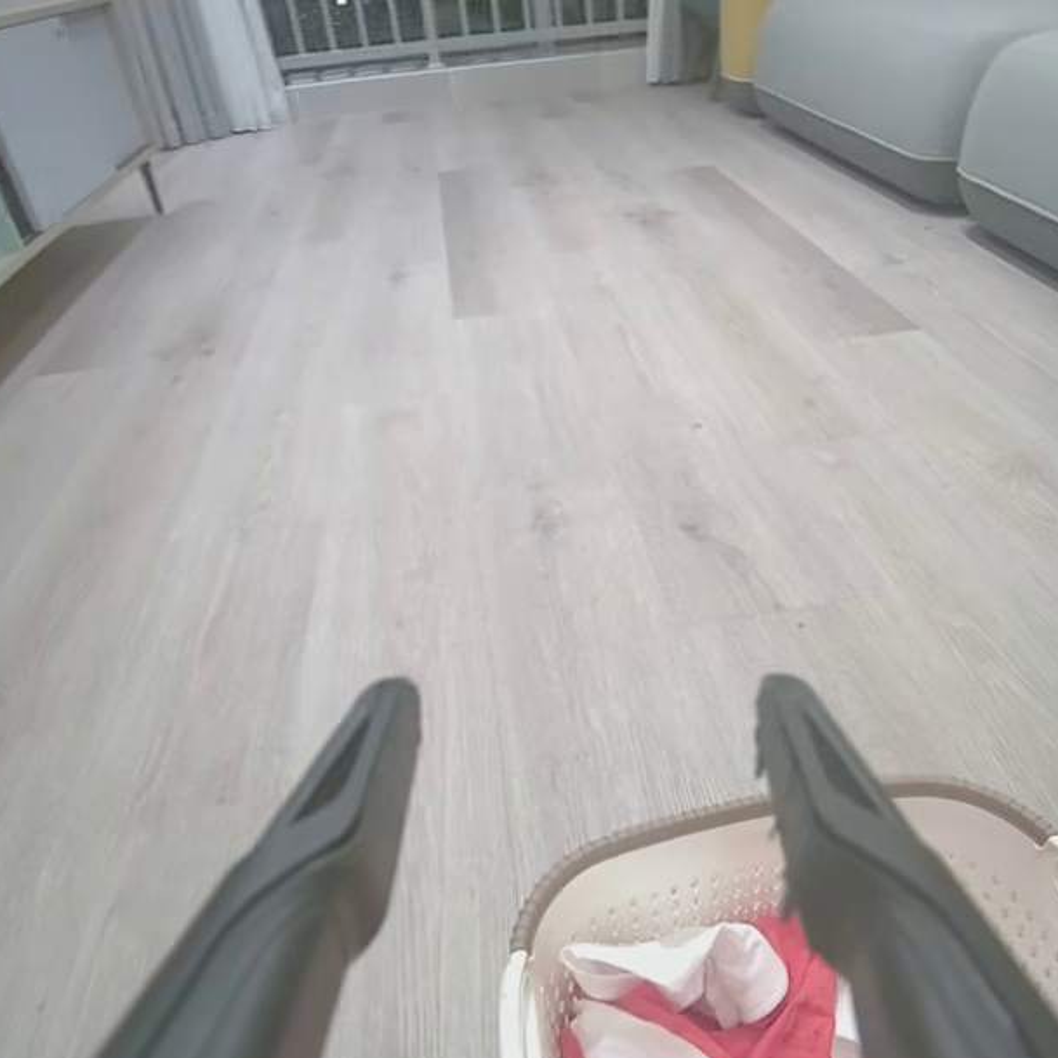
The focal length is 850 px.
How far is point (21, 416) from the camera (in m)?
1.391
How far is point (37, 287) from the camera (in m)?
1.982
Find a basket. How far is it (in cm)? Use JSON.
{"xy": [676, 874], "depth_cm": 48.9}
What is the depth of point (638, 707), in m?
0.768
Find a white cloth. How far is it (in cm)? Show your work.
Position in the image: (714, 966)
Edge pixels: (584, 995), (785, 967)
Size in the image = sqrt((785 - 584)^2 + (995 - 967)^2) = 203 px
Physical size: about 11.3 cm
Depth = focal length * physical size / size in the image = 850 * 11.3 / 203 = 47.3 cm
